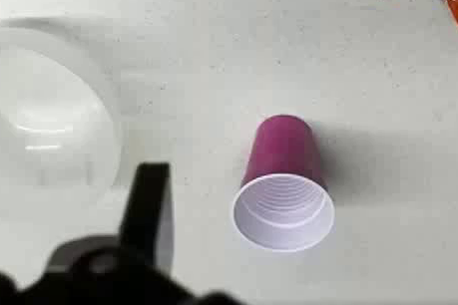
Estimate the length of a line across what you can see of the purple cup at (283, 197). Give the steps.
Actual span ≈ 13.2 cm
Edge pixels: (283, 115), (283, 251)
Span in the image = 251 − 115 = 136 px
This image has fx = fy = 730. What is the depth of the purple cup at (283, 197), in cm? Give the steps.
Distance = focal length × actual span ÷ span in the image = 730 × 13.2 ÷ 136 = 70.9 cm
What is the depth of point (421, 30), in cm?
65.8
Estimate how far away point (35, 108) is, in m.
0.735
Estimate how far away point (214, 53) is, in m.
0.689
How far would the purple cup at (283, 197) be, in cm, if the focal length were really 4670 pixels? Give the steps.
Distance = focal length × actual span ÷ span in the image = 4670 × 13.2 ÷ 136 = 453.3 cm
